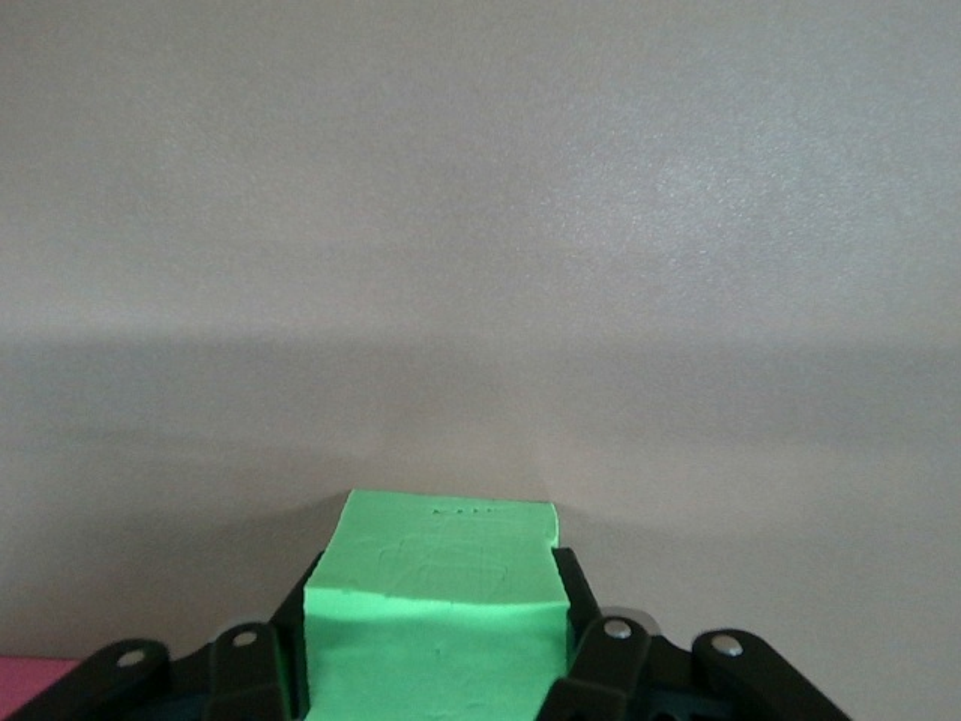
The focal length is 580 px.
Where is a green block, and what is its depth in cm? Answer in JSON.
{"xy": [436, 600], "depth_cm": 11.9}
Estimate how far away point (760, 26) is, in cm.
16.2
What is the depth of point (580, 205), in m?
0.167
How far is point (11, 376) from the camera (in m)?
0.169
